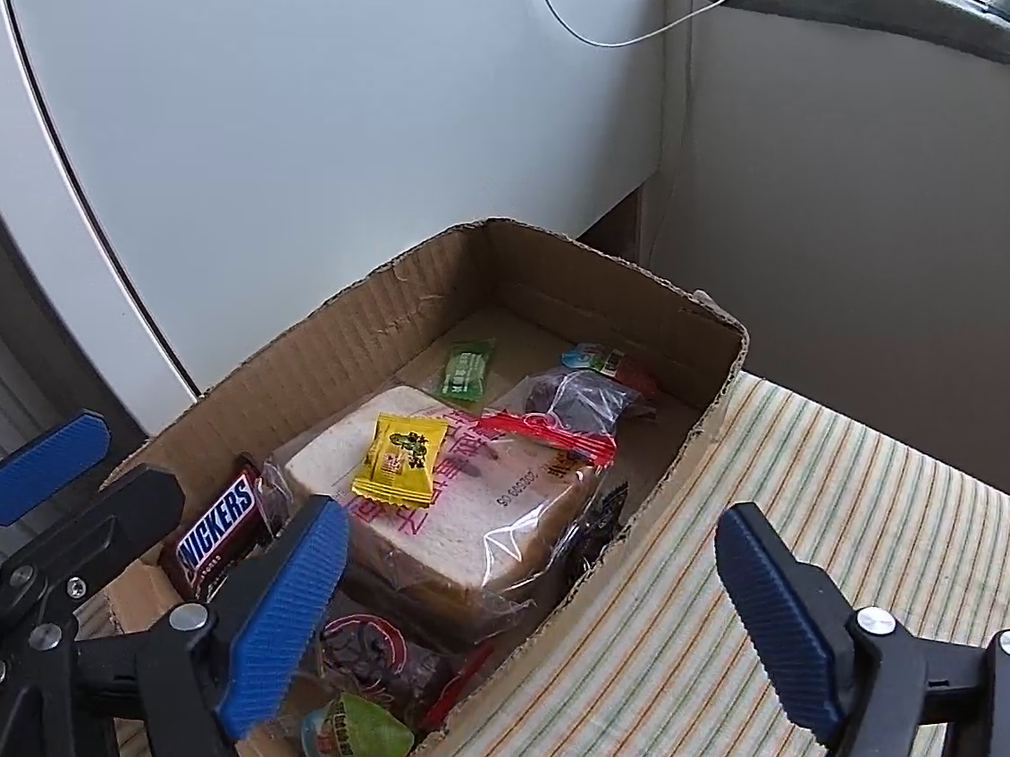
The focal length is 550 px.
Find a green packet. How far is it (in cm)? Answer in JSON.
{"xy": [465, 372], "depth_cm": 28.3}
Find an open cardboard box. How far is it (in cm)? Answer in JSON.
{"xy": [595, 296], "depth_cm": 27.5}
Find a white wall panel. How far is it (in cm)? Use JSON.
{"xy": [308, 63], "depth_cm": 26.6}
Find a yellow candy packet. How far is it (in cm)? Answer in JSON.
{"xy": [400, 461], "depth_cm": 18.9}
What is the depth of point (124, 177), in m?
0.207
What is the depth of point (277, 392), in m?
0.242
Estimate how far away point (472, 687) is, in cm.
16.0
